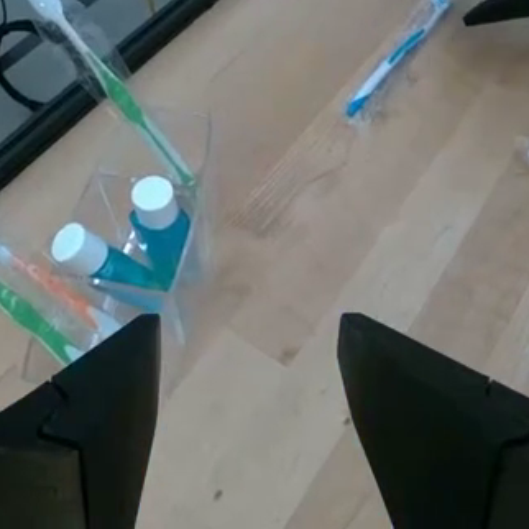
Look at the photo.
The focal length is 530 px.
In the left-right direction, how far is the small blue bottle at <158, 219> from the fingers? In metres, please. Leave out the unit. Use signs: + is right. -> -0.032
How far does the TCP still need to travel forward to reach the level of the small blue bottle at <158, 219>? In metres, please. Leave out the unit. -> 0.172
